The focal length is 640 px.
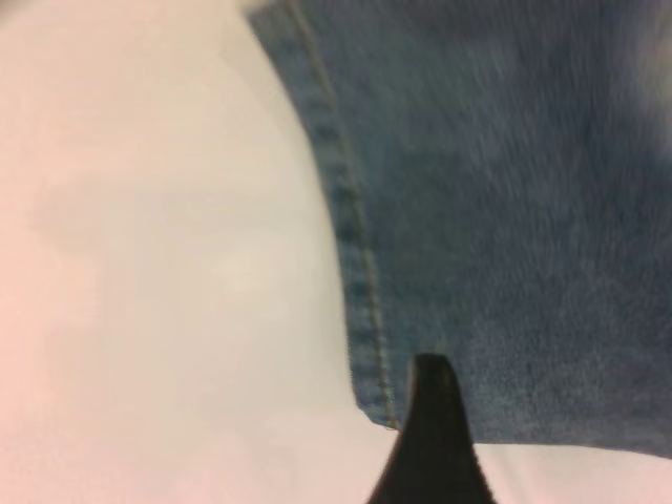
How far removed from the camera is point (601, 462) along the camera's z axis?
0.279 meters

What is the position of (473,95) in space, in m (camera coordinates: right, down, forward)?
(0.049, -0.062, 0.244)

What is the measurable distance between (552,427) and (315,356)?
0.350 feet

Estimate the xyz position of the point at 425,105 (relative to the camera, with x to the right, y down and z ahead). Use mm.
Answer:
(32, -60, 250)

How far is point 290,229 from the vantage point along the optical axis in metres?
0.282

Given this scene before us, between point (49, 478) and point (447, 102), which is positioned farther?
point (49, 478)

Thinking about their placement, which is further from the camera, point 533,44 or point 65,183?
point 65,183

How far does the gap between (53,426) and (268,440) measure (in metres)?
0.119

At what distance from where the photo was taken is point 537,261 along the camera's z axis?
25.2 centimetres

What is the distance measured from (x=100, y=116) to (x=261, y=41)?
83 mm

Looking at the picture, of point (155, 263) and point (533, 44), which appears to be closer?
point (533, 44)

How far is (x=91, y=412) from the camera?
334mm

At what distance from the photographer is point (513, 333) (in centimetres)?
25.9

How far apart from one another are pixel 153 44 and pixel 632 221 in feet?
0.669

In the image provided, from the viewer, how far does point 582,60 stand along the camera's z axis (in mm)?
232

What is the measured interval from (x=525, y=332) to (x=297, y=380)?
0.108m

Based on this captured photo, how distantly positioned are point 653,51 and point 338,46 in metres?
0.113

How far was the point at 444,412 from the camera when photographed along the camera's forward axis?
4.10 inches

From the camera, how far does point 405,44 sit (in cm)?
24.5

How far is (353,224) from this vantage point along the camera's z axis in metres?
0.270

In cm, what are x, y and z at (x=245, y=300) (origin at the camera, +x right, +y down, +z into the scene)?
(-4.5, 1.9, 29.7)
